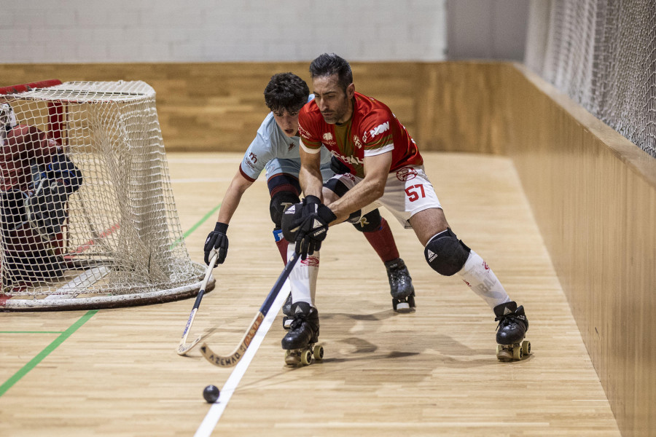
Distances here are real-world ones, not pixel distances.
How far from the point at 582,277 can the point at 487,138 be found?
42.6ft

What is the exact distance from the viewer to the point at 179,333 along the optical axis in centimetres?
813

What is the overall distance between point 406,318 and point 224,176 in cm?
994

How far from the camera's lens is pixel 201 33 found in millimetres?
22922

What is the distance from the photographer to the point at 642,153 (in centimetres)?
624

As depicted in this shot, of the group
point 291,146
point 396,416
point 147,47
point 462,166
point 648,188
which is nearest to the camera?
point 648,188

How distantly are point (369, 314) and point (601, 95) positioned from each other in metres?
2.45

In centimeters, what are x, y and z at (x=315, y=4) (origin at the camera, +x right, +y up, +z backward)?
(-18, 316, -2255)

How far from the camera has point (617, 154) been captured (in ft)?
20.7

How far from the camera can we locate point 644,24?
7.56 meters

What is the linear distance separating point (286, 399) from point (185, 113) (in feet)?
51.9

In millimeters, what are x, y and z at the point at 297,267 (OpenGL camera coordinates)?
(-147, -239, -7418)

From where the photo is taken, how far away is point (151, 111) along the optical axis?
32.7ft

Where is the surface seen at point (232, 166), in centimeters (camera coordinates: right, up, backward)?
(-124, 68, -1989)

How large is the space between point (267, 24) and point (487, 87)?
12.9 feet

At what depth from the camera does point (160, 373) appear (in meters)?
7.09

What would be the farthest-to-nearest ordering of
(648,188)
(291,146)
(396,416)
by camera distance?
(291,146) → (396,416) → (648,188)

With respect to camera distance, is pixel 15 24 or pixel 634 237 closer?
pixel 634 237

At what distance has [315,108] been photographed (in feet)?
24.0

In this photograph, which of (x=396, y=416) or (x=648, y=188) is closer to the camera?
(x=648, y=188)

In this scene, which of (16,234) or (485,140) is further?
(485,140)

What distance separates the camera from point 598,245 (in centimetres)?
725

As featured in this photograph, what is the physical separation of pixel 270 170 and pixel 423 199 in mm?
1871
